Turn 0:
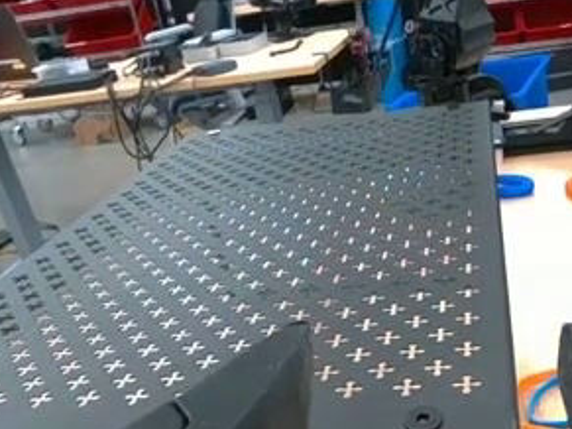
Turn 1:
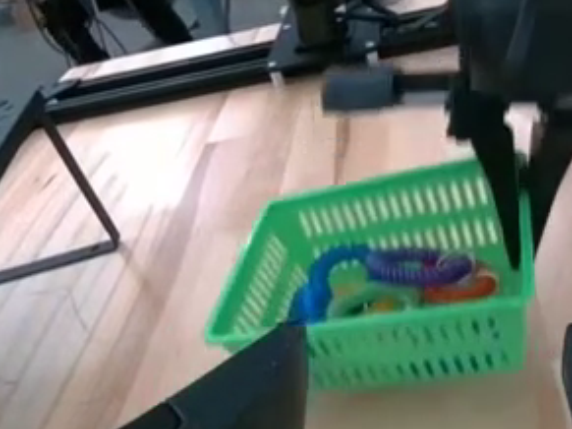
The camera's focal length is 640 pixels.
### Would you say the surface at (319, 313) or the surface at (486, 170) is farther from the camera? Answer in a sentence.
My answer is the surface at (319, 313).

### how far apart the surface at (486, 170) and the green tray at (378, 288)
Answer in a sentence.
That's roughly 3 in.

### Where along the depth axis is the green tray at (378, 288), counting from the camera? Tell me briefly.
Looks like 13 in.

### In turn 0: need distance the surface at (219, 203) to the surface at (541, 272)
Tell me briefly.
About 10 in, straight-line.

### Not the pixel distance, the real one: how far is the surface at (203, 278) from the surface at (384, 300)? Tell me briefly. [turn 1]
Roughly 7 in.

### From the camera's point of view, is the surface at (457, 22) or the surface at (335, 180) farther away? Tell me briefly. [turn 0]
the surface at (457, 22)

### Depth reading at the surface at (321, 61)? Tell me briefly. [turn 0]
Depth: 76 in.

